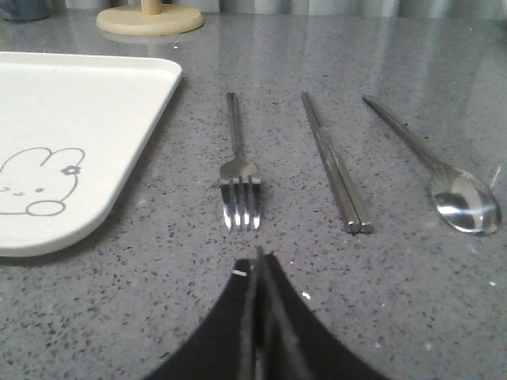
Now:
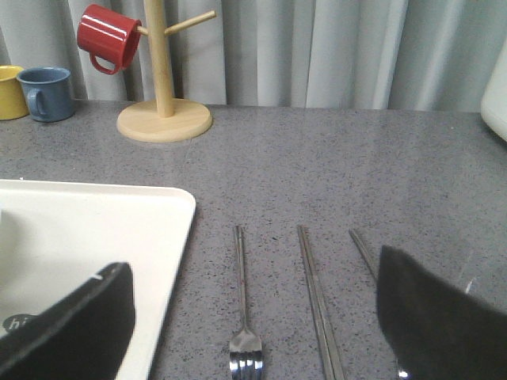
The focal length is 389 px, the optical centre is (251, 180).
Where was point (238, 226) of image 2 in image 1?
[232, 93]
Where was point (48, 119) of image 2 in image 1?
[20, 16]
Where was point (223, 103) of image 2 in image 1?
[216, 11]
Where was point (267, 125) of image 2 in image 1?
[265, 26]
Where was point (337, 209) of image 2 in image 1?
[347, 82]
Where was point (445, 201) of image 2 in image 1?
[471, 77]
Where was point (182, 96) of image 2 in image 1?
[170, 3]
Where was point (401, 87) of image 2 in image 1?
out of view
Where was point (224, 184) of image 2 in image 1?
[216, 64]
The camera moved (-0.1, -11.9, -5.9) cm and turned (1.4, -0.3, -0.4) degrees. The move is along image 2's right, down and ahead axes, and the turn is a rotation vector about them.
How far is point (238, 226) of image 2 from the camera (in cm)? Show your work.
Same point in image 1: (232, 93)
Lens distortion: small
Corrected for the turn = (232, 93) rotated by (-1.4, 0.3, 0.4) degrees = (235, 103)
Parallax in y = 103 − 226 = -123 px
Pixels from centre = 103 − 180 = -77 px
Depth = (focal length × move down − pixels from centre × move ahead) / parallax = (389 × (-11.9) − (-77) × (-5.9)) / (-123) = (-4629.1 − 454.3) / (-123) = -5083.4 / (-123) = 41.3 cm
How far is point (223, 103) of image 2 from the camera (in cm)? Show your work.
Same point in image 1: (216, 11)
Lens distortion: small
Corrected for the turn = (216, 11) rotated by (-1.4, 0.3, 0.4) degrees = (220, 22)
Parallax in y = 22 − 103 = -81 px
Pixels from centre = 22 − 180 = -158 px
Depth = (focal length × move down − pixels from centre × move ahead) / parallax = (389 × (-11.9) − (-158) × (-5.9)) / (-81) = (-4629.1 − 932.2) / (-81) = -5561.3 / (-81) = 68.7 cm
